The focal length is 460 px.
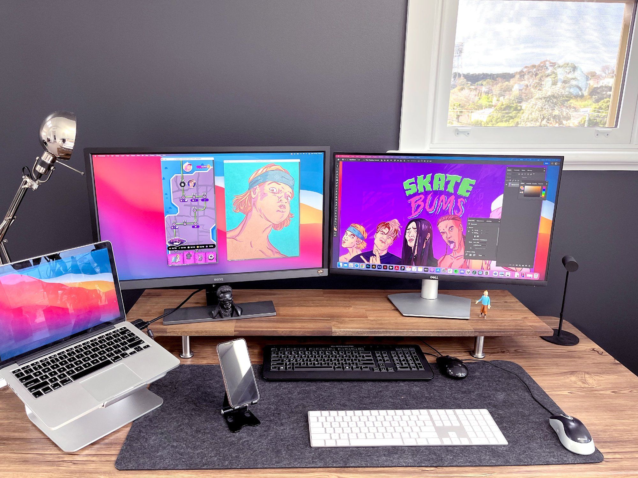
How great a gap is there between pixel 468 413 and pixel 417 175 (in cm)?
63

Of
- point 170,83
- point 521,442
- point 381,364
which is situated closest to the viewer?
point 521,442

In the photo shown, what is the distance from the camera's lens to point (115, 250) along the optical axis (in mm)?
1246

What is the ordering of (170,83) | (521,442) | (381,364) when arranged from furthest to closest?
(170,83) > (381,364) > (521,442)

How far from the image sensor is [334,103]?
151 cm

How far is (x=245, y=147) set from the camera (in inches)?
49.6

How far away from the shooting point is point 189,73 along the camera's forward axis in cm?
146

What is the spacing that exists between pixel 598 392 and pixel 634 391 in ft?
0.30

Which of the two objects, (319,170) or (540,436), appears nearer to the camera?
(540,436)

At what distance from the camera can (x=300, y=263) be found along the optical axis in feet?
4.58

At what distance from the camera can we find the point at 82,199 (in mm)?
1538

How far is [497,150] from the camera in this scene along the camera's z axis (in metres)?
1.60

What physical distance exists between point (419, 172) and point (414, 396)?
60 centimetres

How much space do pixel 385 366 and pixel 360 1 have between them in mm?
1092

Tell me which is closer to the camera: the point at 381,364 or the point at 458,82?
the point at 381,364

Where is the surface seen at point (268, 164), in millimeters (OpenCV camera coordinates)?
(-141, -207, 1294)

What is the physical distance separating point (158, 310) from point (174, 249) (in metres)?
0.20

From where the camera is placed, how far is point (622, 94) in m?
1.63

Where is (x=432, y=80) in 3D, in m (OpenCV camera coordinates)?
(0.37, -0.51, 1.50)

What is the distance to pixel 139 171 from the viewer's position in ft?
4.01

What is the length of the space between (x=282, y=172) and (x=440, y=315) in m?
0.61

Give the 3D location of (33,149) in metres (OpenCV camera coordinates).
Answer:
(-0.92, -0.29, 1.50)

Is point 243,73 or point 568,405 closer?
point 568,405
